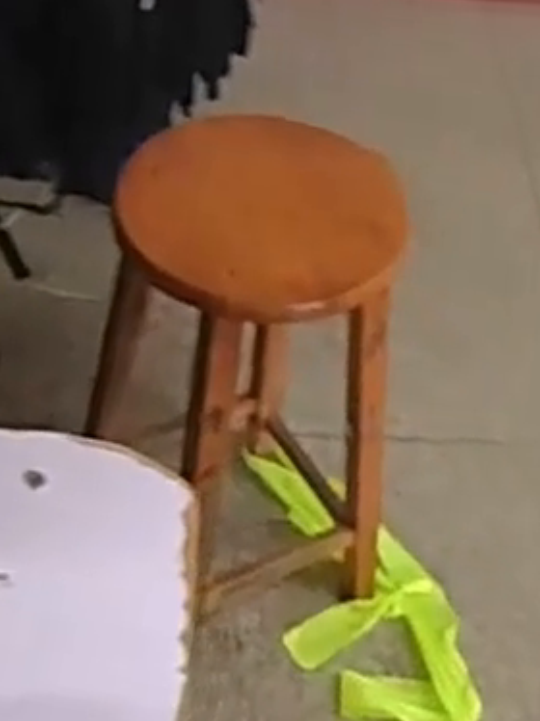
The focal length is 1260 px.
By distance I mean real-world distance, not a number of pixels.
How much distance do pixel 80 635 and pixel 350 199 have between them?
21.52 inches

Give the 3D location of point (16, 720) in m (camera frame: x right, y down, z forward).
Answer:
(-0.125, 0.176, 0.657)

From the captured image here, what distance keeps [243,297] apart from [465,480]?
0.704 metres

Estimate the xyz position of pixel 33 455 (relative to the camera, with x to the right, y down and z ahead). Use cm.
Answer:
(-13.6, 5.4, 75.1)

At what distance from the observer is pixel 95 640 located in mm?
687

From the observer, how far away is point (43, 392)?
1744 millimetres

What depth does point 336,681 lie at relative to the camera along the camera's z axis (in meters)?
1.466

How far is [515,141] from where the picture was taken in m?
2.165

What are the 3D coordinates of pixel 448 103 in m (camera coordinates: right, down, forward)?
(0.305, -0.440, 2.116)

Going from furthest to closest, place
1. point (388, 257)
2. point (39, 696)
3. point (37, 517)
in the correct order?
point (388, 257)
point (37, 517)
point (39, 696)

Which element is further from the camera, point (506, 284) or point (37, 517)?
point (506, 284)

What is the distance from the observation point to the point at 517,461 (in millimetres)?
1700

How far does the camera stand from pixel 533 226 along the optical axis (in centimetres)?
199.3

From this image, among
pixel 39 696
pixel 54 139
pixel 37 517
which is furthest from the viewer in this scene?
pixel 54 139

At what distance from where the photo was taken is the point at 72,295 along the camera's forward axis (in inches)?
70.00

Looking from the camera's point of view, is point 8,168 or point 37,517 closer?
point 37,517

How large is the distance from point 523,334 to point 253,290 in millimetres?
837

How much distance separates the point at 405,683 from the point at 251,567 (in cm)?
21.6

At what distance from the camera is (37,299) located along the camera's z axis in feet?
5.779

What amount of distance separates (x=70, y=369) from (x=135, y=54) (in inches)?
17.84

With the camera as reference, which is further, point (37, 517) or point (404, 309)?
point (404, 309)

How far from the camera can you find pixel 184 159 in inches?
45.20

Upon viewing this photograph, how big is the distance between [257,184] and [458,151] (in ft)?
3.633
